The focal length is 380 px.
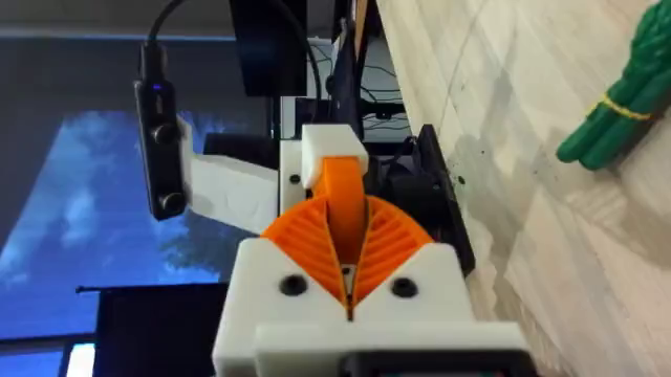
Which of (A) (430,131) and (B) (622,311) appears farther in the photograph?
(A) (430,131)

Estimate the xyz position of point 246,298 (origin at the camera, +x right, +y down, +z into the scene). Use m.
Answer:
(-0.032, 0.039, 0.130)

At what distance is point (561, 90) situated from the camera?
0.27 m

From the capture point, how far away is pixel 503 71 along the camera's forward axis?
1.105 ft

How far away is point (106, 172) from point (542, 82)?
260.1 cm

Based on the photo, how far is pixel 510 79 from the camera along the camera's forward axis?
32.8 centimetres

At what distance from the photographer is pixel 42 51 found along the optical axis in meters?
2.68

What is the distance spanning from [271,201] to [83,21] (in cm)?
325.8

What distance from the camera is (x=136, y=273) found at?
2109mm

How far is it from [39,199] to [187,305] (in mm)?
1461

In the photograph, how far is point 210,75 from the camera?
2.73 meters

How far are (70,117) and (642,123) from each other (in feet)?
9.83

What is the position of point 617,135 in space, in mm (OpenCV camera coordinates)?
(148, -26, 206)

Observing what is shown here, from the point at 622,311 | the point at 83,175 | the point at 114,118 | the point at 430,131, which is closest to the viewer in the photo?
the point at 622,311

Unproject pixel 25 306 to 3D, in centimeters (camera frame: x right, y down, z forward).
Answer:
(-160.2, 62.9, 194.8)

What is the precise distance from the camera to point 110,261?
6.946ft

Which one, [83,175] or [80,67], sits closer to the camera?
[83,175]

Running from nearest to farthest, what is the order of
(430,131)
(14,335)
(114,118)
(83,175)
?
(430,131), (14,335), (83,175), (114,118)

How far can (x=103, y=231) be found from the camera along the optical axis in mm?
2181

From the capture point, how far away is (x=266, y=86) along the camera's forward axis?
2039 millimetres

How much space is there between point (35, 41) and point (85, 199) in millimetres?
1367

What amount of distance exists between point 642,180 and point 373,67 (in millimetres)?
2170
